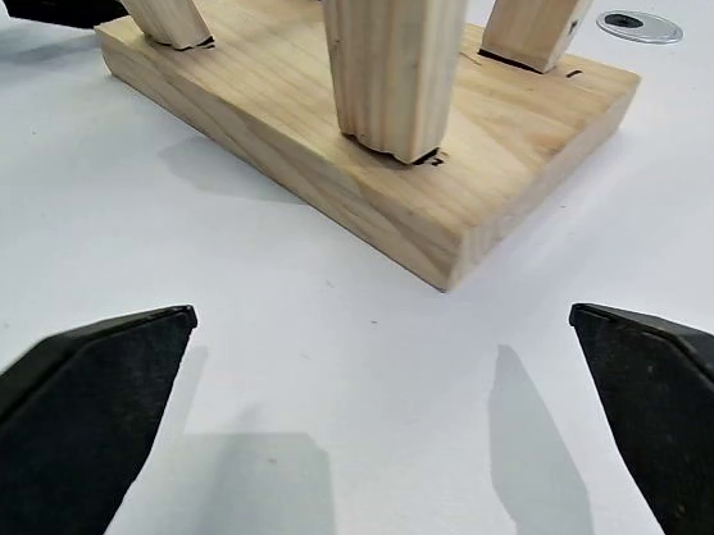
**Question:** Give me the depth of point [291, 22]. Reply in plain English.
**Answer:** In this image, the depth of point [291, 22] is roughly 232mm.

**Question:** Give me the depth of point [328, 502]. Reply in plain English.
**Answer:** In this image, the depth of point [328, 502] is roughly 95mm.

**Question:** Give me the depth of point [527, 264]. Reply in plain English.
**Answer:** In this image, the depth of point [527, 264] is roughly 142mm.

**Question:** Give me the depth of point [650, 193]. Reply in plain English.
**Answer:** In this image, the depth of point [650, 193] is roughly 166mm.

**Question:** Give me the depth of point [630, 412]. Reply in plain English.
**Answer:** In this image, the depth of point [630, 412] is roughly 73mm.

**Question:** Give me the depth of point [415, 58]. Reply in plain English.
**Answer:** In this image, the depth of point [415, 58] is roughly 117mm.

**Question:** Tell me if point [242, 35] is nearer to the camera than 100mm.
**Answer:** no

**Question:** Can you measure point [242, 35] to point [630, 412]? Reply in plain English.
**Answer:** The distance of point [242, 35] from point [630, 412] is about 241mm.

